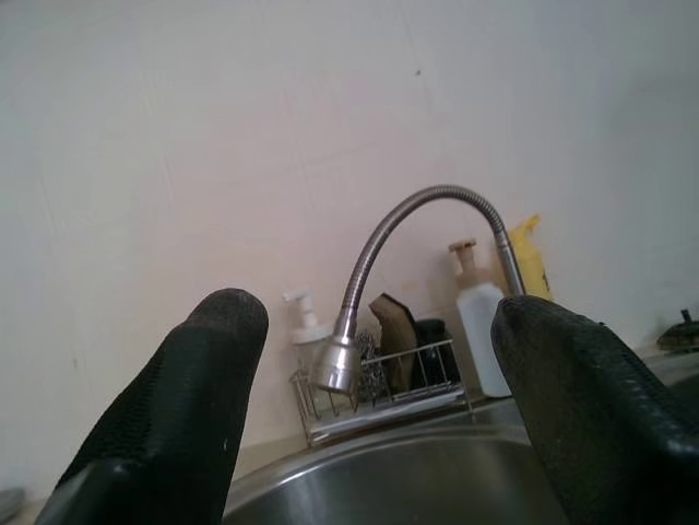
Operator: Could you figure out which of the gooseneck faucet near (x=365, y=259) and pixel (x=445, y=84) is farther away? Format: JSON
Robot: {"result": "pixel (x=445, y=84)"}
